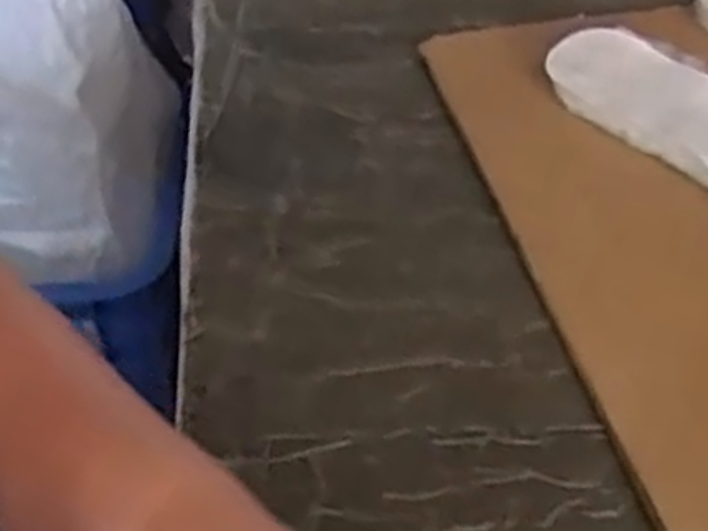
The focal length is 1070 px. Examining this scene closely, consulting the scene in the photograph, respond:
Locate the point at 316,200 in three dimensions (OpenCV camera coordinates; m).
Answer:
(-0.020, -0.035, 0.576)

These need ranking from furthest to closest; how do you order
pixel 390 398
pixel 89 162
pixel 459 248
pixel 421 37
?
pixel 89 162 → pixel 421 37 → pixel 459 248 → pixel 390 398

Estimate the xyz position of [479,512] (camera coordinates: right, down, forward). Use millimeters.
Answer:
(52, 102, 445)

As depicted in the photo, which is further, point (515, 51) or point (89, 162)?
point (89, 162)

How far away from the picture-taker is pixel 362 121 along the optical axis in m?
0.62

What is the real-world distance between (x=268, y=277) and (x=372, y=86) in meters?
0.16

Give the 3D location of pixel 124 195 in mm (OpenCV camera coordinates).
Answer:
(-173, -54, 842)

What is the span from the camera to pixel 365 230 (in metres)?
0.56

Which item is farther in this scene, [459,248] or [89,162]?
[89,162]

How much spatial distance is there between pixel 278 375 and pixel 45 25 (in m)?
0.38

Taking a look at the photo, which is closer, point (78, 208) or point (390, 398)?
point (390, 398)

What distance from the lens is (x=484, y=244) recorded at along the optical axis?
55.5 cm

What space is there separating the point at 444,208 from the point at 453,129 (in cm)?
6.5

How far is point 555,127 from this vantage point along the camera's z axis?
24.15 inches

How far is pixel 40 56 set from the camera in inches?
30.02

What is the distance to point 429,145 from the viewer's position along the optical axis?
1.993ft

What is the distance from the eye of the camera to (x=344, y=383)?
49.1cm

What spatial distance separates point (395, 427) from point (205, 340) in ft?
0.33

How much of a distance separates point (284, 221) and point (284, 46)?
152 mm

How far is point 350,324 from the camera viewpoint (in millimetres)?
518

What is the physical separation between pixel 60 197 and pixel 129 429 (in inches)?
19.54

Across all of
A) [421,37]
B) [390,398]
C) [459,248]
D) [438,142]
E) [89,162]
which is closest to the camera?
[390,398]

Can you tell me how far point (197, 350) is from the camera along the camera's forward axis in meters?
0.51
